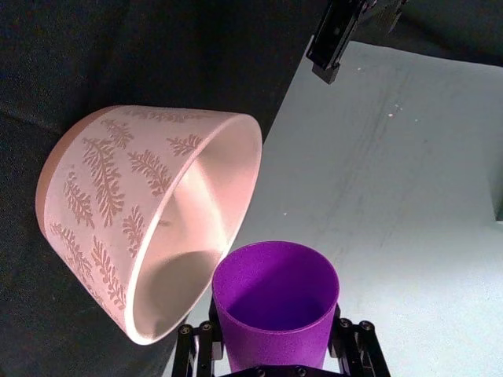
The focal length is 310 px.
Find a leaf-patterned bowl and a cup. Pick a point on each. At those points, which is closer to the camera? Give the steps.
Leaf-patterned bowl: pixel (145, 188), depth ≈ 12.0 cm
Cup: pixel (277, 287), depth ≈ 16.0 cm
Comparison: 12.0 < 16.0
Closer: leaf-patterned bowl
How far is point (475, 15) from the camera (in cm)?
62.4
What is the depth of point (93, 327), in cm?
25.2
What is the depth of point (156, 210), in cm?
11.5
